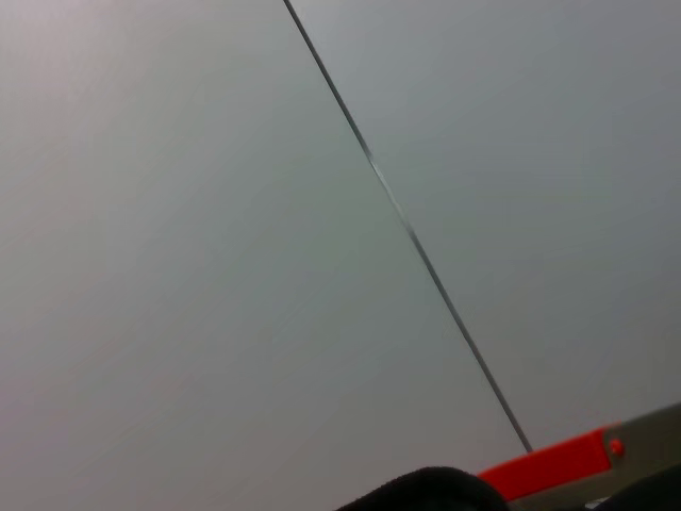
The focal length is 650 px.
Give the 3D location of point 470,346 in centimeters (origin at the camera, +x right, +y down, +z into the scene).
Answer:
(9.4, 6.0, 44.4)

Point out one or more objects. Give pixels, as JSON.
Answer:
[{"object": "orange-red strip", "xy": [549, 468]}]

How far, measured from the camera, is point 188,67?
496 mm

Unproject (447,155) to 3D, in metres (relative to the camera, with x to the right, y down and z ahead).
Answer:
(0.083, -0.075, 0.475)

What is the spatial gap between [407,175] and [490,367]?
0.486 feet

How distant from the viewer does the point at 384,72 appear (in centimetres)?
49.5

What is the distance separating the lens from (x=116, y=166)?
0.478 m

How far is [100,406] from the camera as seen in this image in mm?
436

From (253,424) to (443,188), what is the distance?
0.692 feet

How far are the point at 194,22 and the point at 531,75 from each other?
261 mm

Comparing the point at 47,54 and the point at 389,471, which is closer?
the point at 389,471

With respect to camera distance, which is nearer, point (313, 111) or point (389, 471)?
point (389, 471)

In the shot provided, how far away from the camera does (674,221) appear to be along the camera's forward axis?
0.458 m

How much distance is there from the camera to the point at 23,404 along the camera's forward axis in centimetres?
43.8

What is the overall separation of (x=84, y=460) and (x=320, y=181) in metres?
0.247

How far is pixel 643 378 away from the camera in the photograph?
0.429 metres

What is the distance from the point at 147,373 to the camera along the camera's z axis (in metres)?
0.441

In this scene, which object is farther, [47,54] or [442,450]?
[47,54]
